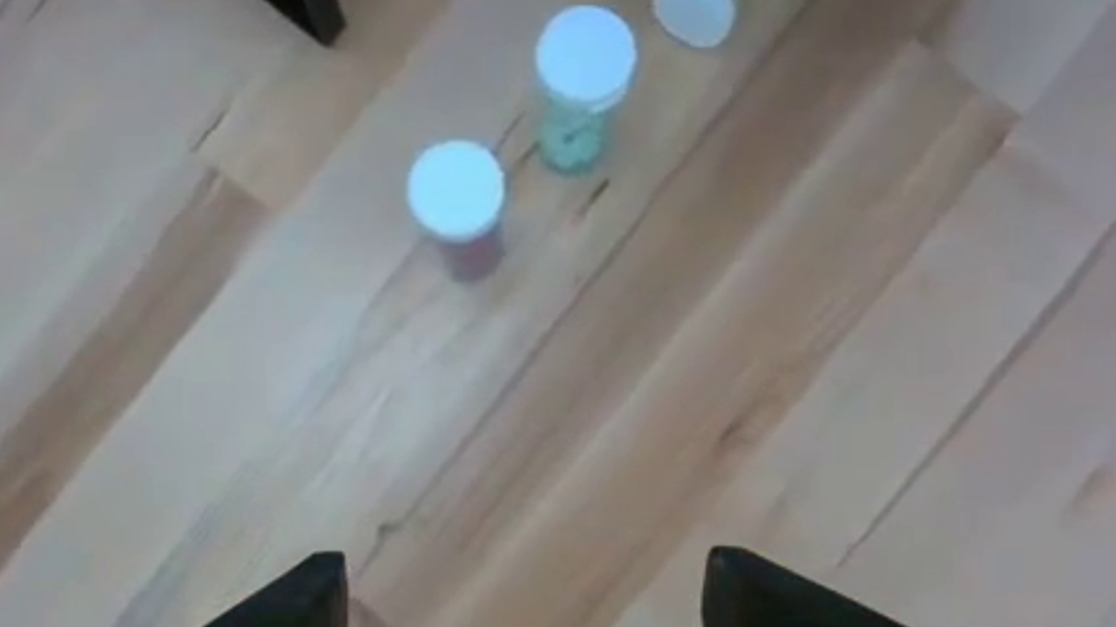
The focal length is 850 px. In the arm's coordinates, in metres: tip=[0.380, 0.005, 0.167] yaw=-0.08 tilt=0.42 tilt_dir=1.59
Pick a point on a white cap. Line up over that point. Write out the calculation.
White cap: at (586, 43)
Going straight down, the gripper lands at: (504, 537)
Error right in the image ≈ 0.021 m
Error up in the image ≈ 0.133 m
Image right, in the arm's axes = (cos(yaw), sin(yaw)) = (cos(-0.08), sin(-0.08)) = (0.997, -0.080)
Image up, in the arm's axes = (-sin(yaw), cos(yaw)) = (0.080, 0.997)
Move = error right · image right + error up · image up = 0.021 · (0.997, -0.080) + 0.133 · (0.080, 0.997) = (0.032, 0.131) m
Target = tip + move = (0.380, 0.005) + (0.032, 0.131) = (0.412, 0.136) m
Length of the move = √(0.032² + 0.131²) = 0.135 m
Lined up to begin with (within 0.02 m)? 0.135 ≥ 0.02, so no
